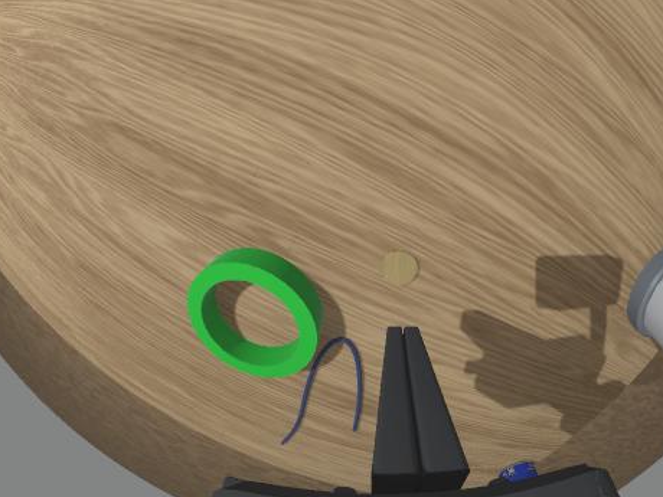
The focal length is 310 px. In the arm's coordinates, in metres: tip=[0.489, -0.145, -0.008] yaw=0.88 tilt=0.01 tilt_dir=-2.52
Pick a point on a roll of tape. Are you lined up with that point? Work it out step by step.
Roll of tape: pixel (276, 281)
Going straight down, the gripper lands at: (396, 266)
Gap right in the picture ≈ -0.074 m
Gap up in the picture ≈ -0.002 m
Picture right, in the arm's axes = (cos(yaw), sin(yaw)) = (cos(0.88), sin(0.88)) = (0.637, 0.771)
Picture up, in the arm's axes = (-sin(yaw), cos(yaw)) = (-0.771, 0.637)
Move = gap right * picture right + gap up * picture up = -0.074 * (0.637, 0.771) + (-0.002) * (-0.771, 0.637) = (-0.046, -0.058) m
New position = tip + move = (0.489, -0.145) + (-0.046, -0.058) = (0.443, -0.203) m
Distance to move = sqrt((-0.046)^2 + (-0.058)^2) = 0.074 m
Lined up (within 0.02 m)? 0.074 >= 0.02, so no
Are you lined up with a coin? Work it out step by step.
Coin: pixel (398, 268)
Going straight down, the gripper lands at: (396, 266)
Gap right in the picture ≈ 0.001 m
Gap up in the picture ≈ -0.002 m
Picture right, in the arm's axes = (cos(yaw), sin(yaw)) = (cos(0.88), sin(0.88)) = (0.637, 0.771)
Picture up, in the arm's axes = (-sin(yaw), cos(yaw)) = (-0.771, 0.637)
Move = gap right * picture right + gap up * picture up = 0.001 * (0.637, 0.771) + (-0.002) * (-0.771, 0.637) = (0.002, -0.001) m
New position = tip + move = (0.489, -0.145) + (0.002, -0.001) = (0.491, -0.146) m
Distance to move = sqrt(0.002^2 + (-0.001)^2) = 0.002 m
Lined up (within 0.02 m)? 0.002 < 0.02, so yes
